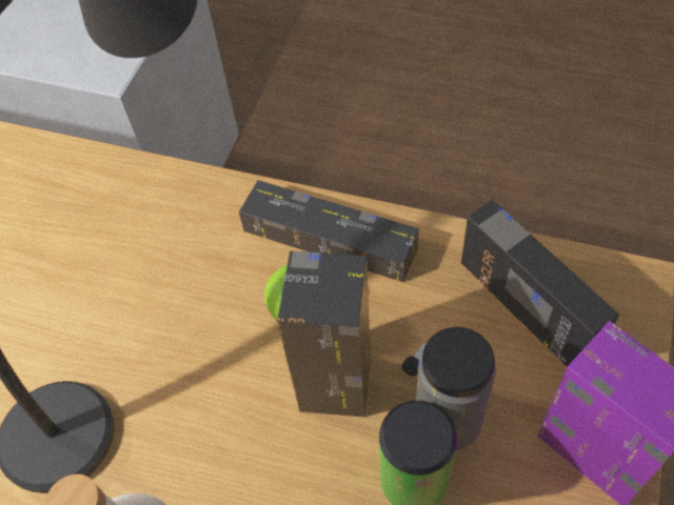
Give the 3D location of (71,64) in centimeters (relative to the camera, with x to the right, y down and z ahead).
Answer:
(-53.5, -37.9, 160.4)

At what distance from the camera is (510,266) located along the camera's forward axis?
31.33 inches

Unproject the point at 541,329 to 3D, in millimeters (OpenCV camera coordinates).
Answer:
(215, 81, 813)

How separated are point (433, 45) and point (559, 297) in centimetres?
175.7

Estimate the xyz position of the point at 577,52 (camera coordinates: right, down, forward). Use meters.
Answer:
(0.726, -0.606, 2.329)

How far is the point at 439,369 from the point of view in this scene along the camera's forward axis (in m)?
0.66

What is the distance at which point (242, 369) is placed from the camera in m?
0.83

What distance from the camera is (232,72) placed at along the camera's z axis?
2.35 m

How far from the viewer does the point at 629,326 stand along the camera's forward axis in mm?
834

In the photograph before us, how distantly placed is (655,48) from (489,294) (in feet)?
5.85

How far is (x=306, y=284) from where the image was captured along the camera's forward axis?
2.157 ft

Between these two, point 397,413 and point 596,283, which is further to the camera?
point 596,283

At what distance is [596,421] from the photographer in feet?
2.17

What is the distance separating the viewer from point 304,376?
2.380ft

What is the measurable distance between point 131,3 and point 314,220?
12.67 inches

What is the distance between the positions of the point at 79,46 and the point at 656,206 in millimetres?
1440

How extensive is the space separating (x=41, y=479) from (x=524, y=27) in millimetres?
2065

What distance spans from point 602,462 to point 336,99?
5.612 feet

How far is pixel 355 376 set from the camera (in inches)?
28.07
